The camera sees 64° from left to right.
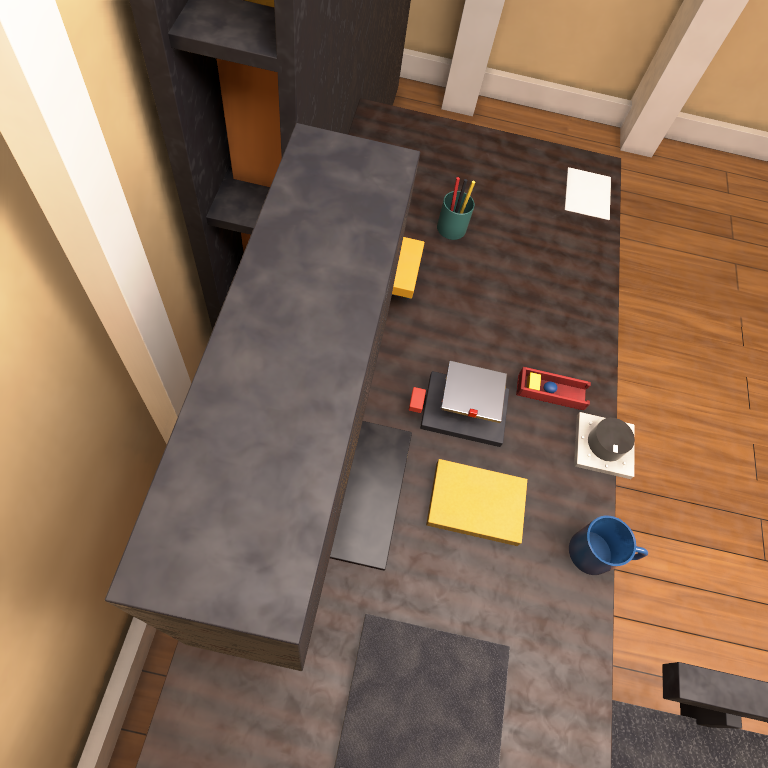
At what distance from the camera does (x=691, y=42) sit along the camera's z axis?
2389 millimetres

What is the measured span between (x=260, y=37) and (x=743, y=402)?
2.101 metres

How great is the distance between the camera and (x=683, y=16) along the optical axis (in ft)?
7.957

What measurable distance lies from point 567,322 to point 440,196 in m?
0.463

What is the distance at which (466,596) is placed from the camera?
3.683 ft

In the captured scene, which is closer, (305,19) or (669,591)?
(305,19)

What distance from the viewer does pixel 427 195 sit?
1578 millimetres

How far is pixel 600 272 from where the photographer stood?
4.988 ft

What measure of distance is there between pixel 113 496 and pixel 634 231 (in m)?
2.276

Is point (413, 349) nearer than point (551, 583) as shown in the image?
No

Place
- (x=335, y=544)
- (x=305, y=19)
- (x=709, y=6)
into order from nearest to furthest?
(x=305, y=19) → (x=335, y=544) → (x=709, y=6)

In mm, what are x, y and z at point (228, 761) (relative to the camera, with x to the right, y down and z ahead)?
(-243, 591, 966)

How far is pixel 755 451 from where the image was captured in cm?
218.7

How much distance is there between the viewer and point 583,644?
3.628 feet

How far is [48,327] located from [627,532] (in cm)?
103.6

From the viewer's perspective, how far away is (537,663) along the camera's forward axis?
1082mm

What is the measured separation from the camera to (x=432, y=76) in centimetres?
289.8

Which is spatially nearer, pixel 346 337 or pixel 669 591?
pixel 346 337

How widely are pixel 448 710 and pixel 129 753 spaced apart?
40.05 inches

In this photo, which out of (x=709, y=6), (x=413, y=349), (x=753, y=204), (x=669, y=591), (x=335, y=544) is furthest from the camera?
(x=753, y=204)

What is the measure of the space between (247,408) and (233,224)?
790mm

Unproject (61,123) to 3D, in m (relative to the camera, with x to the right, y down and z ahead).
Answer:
(-0.330, -0.266, 0.631)

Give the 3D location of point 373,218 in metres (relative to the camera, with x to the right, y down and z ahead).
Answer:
(-0.013, -0.202, 0.754)
